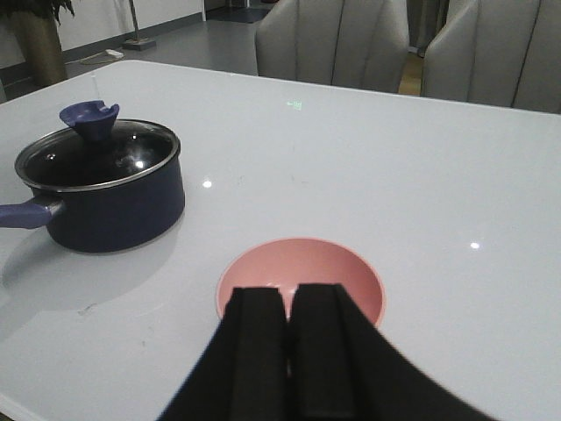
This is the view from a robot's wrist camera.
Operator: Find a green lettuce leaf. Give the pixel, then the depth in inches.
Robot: Not in frame
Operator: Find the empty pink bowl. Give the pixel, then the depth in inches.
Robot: (302, 273), 15.9 inches
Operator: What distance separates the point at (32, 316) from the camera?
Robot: Approximately 15.9 inches
